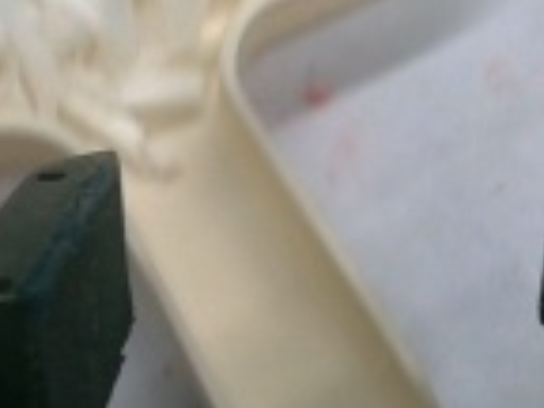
The distance from the spot at (115, 5) to the dustpan handle at (296, 372) is 6 centimeters.
The distance from the camera to the dustpan handle at (296, 372) is 13 centimeters.
The camera is separated from the spot at (149, 145) by 14 centimeters.
Going straight from the spot at (341, 345) to the spot at (149, 145) covers 5 centimeters.
